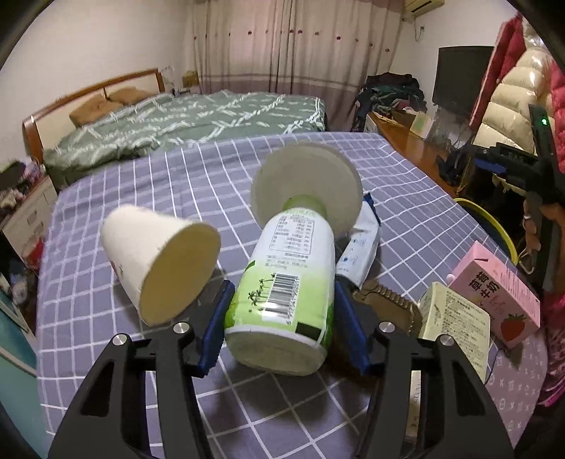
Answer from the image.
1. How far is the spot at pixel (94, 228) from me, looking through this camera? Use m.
0.192 m.
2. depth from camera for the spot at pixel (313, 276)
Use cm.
10.4 cm.
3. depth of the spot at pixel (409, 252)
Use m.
0.199 m.
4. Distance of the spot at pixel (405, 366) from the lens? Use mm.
52 mm.
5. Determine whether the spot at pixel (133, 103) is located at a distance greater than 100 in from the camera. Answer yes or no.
No.
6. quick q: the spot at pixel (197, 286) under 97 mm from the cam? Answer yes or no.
No.
